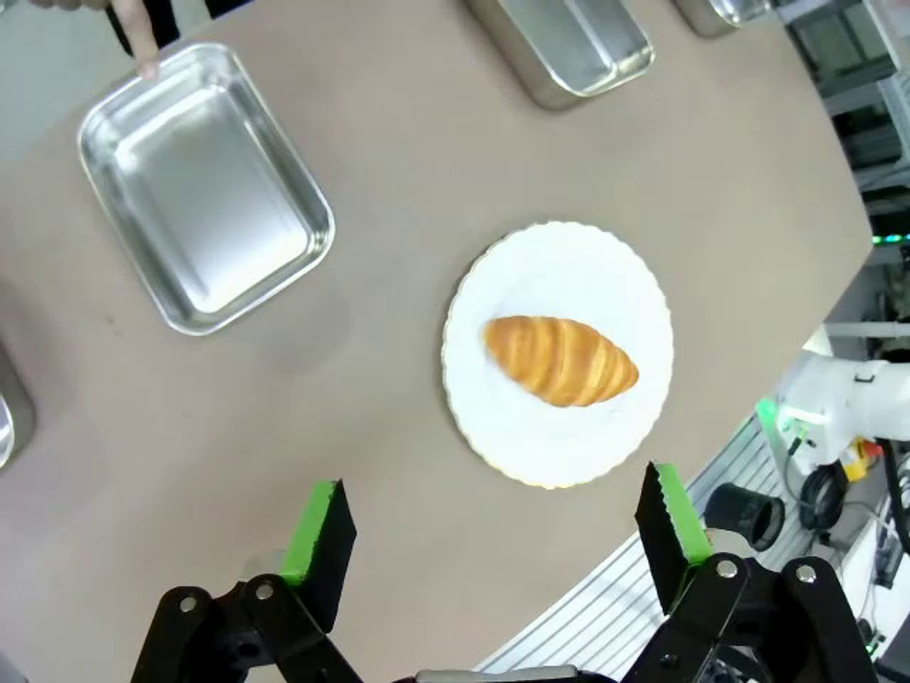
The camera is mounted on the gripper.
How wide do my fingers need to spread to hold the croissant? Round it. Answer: That'd be about 7 cm.
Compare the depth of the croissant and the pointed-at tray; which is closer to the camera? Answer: The pointed-at tray sits closer.
